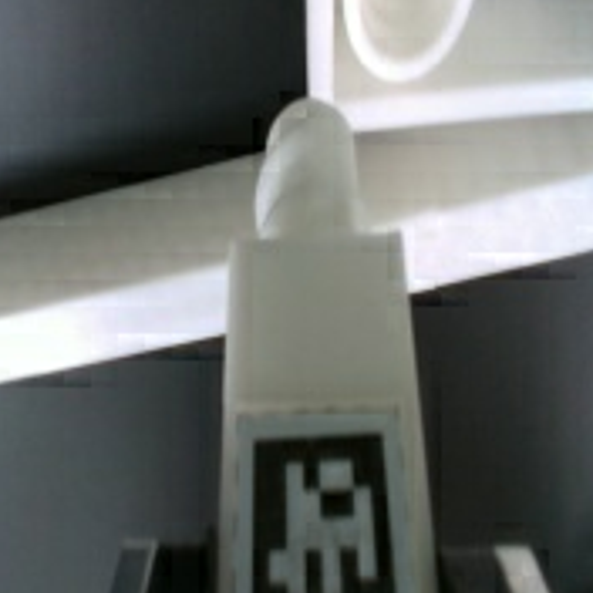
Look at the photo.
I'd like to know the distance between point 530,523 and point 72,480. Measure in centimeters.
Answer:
26
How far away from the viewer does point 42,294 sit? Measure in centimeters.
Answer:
19
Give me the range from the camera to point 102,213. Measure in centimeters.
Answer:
20
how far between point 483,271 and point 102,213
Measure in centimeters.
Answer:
14
